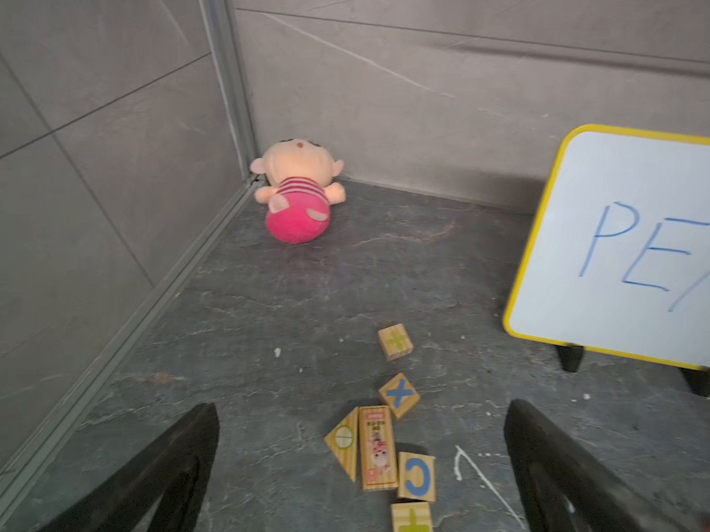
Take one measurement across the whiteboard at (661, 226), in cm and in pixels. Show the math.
Actual size ≈ 21.8 cm
Opposite edges: (645, 359), (673, 134)
Size in the image = √((673 - 645)² + (359 - 134)²) = 227 px
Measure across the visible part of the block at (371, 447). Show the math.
Actual size ≈ 3.0 cm
Opposite edges: (360, 449), (394, 446)
Size in the image = √((394 - 360)² + (449 - 446)²) = 34 px
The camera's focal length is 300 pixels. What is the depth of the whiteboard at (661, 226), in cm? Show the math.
Distance from the camera = focal length × actual size / size in the image = 300 × 21.8 / 227 = 28.8 cm
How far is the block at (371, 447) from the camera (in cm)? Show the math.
Distance from the camera = focal length × actual size / size in the image = 300 × 3.0 / 34 = 26.5 cm
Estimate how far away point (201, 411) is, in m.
0.087
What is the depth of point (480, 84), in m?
0.437
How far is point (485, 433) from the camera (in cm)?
28.5
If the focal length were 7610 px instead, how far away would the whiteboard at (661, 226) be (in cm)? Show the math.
Distance from the camera = focal length × actual size / size in the image = 7610 × 21.8 / 227 = 730.8 cm
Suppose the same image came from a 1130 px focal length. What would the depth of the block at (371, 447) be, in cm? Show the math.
Distance from the camera = focal length × actual size / size in the image = 1130 × 3.0 / 34 = 99.7 cm
